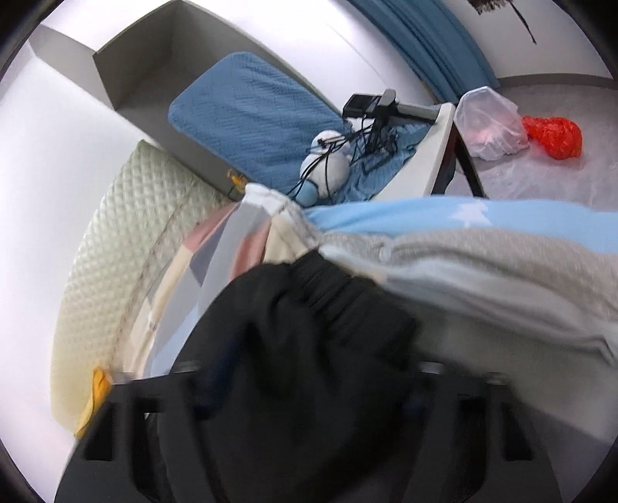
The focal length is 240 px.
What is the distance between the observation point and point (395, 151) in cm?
45.7

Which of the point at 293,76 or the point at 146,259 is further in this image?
the point at 146,259

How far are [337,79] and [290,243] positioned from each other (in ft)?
2.537

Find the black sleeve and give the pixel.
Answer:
(309,317)

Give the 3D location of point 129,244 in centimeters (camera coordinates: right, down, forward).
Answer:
(-71.1, -5.5, 75.9)

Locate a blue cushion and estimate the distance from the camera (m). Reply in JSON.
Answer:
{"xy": [250, 108], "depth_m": 0.548}

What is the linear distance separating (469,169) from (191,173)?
983mm

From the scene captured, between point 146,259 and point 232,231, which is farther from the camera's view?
point 146,259

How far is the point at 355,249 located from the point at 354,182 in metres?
0.395

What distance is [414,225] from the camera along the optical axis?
148 millimetres

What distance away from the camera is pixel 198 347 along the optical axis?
81 millimetres

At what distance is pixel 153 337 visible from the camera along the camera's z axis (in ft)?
1.604

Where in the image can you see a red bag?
(552, 135)

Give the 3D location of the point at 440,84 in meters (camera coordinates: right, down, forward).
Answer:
(0.716, -0.927, 0.857)

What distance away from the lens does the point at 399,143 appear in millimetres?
460

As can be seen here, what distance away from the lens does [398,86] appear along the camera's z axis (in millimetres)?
816

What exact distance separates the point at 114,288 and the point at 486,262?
1104mm

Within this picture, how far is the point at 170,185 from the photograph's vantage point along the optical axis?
0.814 metres

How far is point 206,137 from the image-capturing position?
508 mm

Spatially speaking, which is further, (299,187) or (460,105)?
(460,105)
